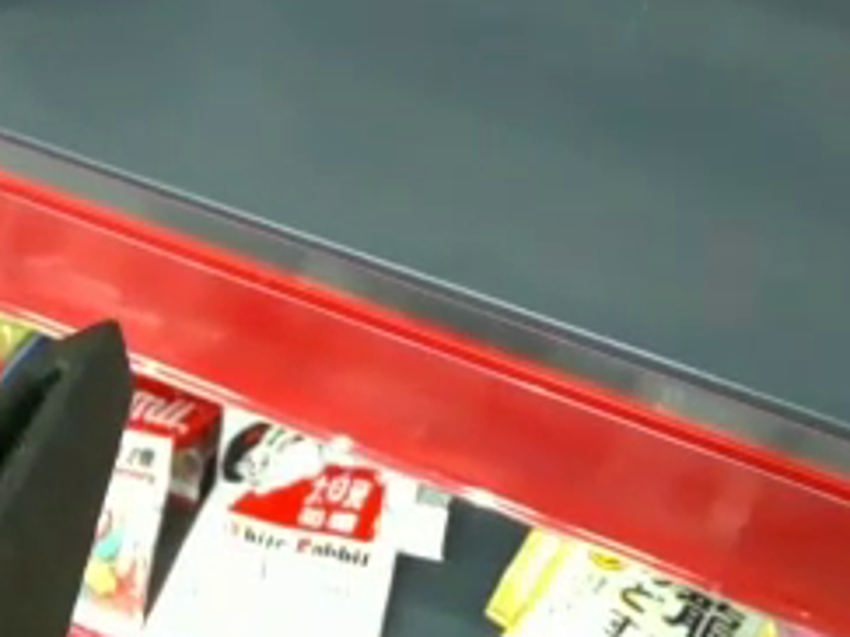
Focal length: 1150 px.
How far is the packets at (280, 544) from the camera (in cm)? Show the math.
True size ~ 11.8 cm
Edge pixels: (195, 529), (391, 565)
Size in pixels = sqrt((391 - 195)**2 + (565 - 529)**2) = 199 px
Distance = focal length * true size / size in pixels = 1150 * 11.8 / 199 = 68.2 cm
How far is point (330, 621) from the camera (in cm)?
64.8
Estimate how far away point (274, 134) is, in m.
0.297
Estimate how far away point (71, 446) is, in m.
0.110
